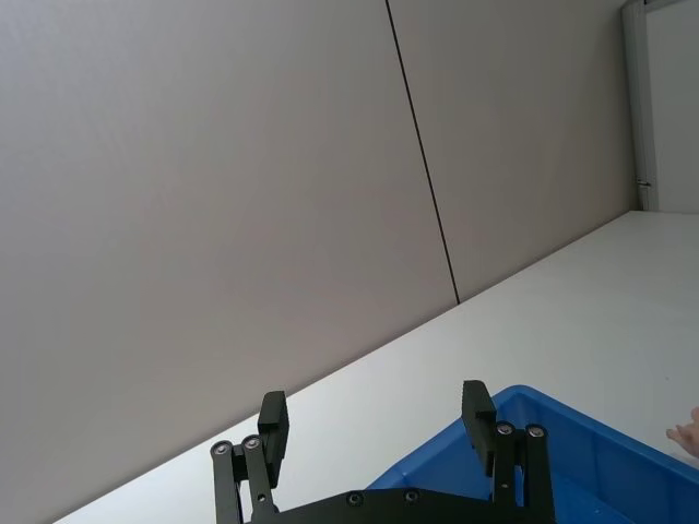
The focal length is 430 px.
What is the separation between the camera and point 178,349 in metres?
0.471

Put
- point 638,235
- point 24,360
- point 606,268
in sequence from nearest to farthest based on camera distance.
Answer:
point 24,360 < point 606,268 < point 638,235

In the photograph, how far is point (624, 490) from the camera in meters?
0.280

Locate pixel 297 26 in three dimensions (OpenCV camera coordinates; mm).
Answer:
(-61, -261, 488)

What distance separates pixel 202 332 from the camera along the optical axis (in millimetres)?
481

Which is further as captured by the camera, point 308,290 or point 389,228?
point 389,228

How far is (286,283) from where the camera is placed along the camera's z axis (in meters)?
0.520

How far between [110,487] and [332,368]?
0.909 ft

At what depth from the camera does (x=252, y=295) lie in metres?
0.503

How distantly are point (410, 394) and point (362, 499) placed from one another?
0.371 meters

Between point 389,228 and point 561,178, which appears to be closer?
point 389,228

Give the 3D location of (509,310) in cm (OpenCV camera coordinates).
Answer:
(21.7, 7.5, 58.9)

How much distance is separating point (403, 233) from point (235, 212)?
228 mm

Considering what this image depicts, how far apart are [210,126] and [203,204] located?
0.084 meters

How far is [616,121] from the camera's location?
0.728m

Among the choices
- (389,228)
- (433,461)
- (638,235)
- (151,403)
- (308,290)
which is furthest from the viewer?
(638,235)

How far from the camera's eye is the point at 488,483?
13.05 inches

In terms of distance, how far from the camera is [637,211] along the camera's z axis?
786mm

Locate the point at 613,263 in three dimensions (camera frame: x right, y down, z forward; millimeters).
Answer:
(388, 12, 634)

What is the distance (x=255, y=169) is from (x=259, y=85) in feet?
0.305

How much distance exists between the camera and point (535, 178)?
67.6 centimetres

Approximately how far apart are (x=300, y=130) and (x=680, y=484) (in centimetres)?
45.4

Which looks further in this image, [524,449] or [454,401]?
[454,401]
